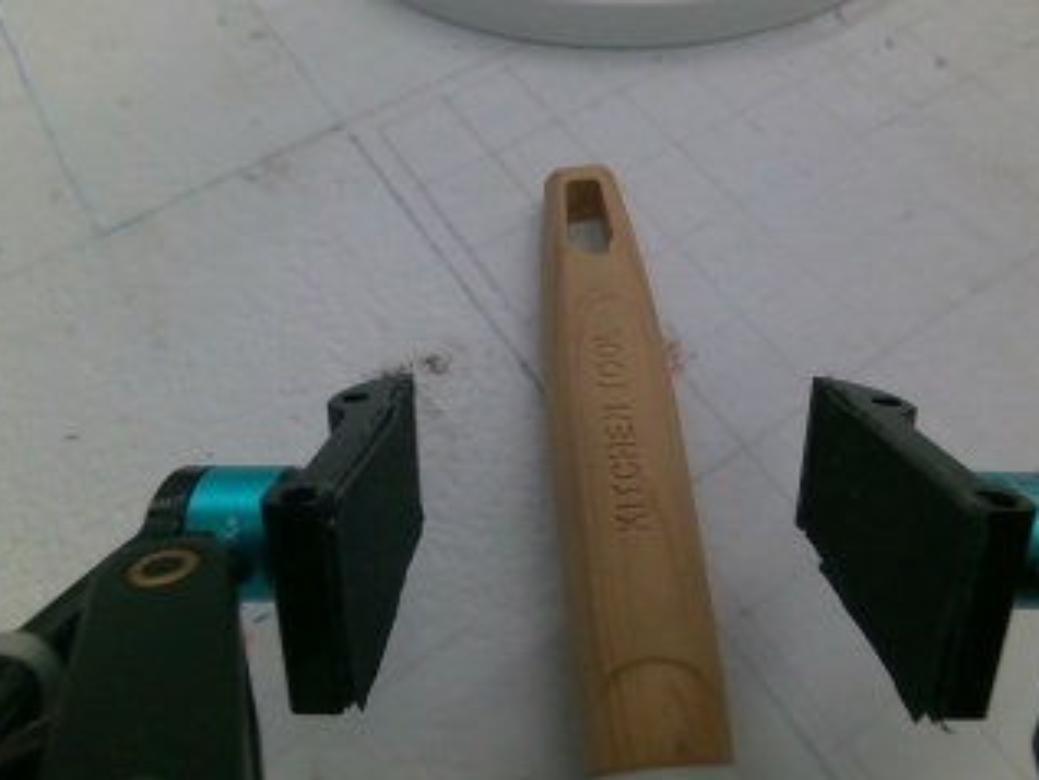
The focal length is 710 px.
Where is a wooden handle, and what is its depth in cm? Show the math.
Location: (630, 476)
Edges: (554, 481), (687, 464)
Size in pixels = sqrt((687 - 554)^2 + (481 - 464)^2) = 134 px
Physical size ≈ 2.3 cm
Distance from the camera = focal length * physical size / size in pixels = 710 * 2.3 / 134 = 12.2 cm
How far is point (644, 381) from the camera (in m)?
0.129
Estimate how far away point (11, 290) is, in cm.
16.4
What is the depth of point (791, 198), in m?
0.170
